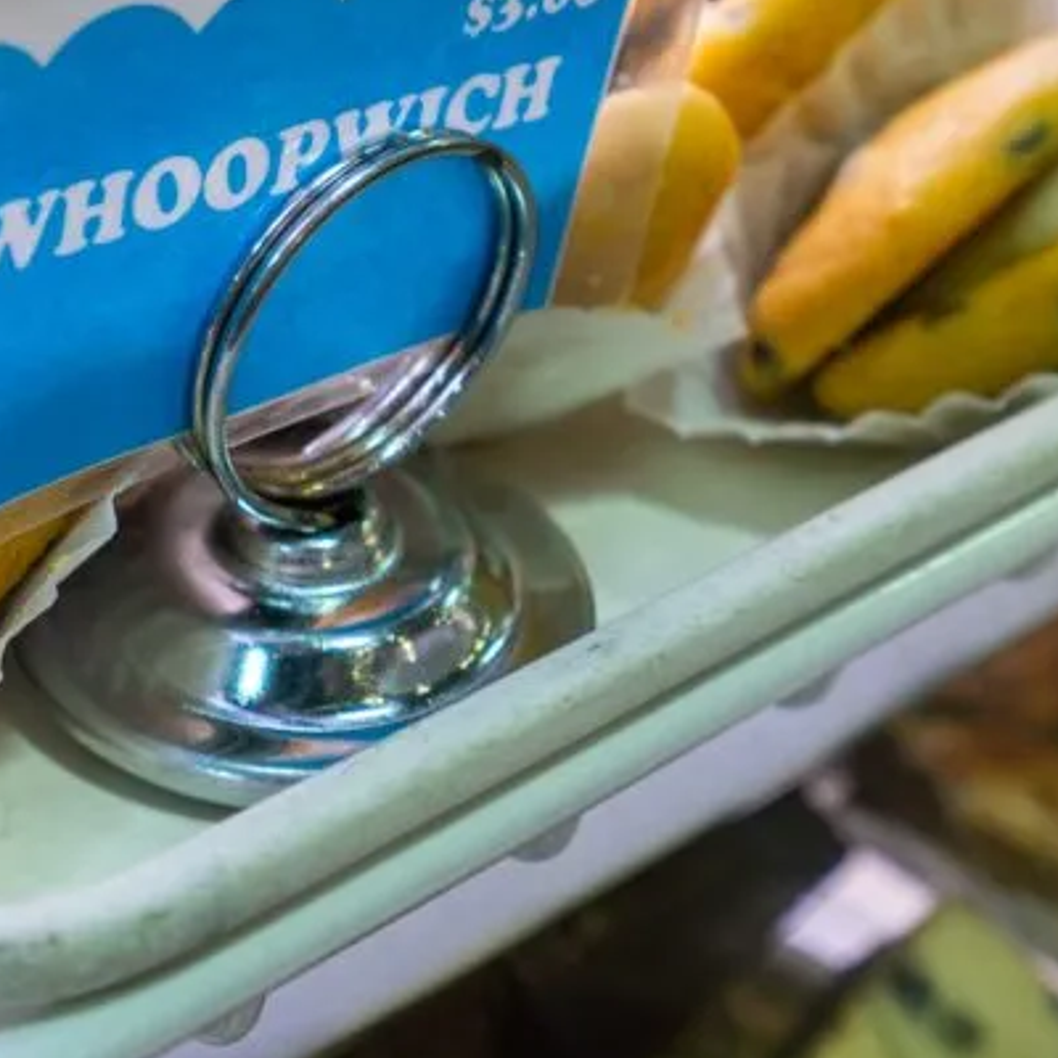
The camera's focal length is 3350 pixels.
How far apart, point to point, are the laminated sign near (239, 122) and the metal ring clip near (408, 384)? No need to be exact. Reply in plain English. Just about 5cm.
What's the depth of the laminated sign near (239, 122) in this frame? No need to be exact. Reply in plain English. That's 32cm.
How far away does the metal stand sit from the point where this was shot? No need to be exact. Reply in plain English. Estimated at 35cm.
